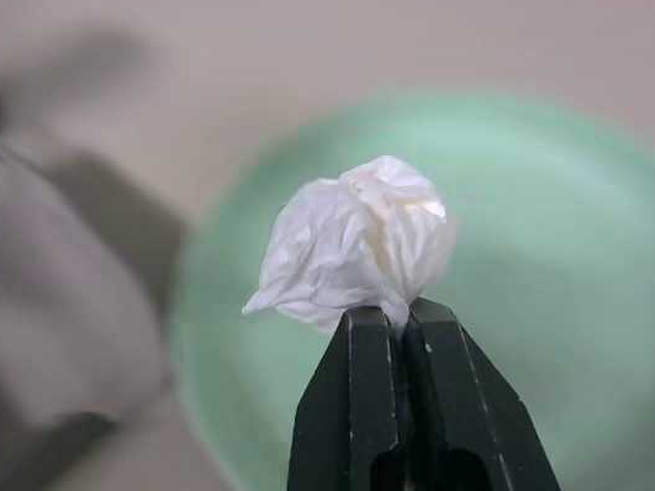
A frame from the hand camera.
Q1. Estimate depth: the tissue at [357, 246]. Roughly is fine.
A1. 9cm

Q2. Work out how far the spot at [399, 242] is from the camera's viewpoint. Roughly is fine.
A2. 10cm

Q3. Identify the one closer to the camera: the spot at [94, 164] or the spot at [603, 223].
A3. The spot at [603, 223]

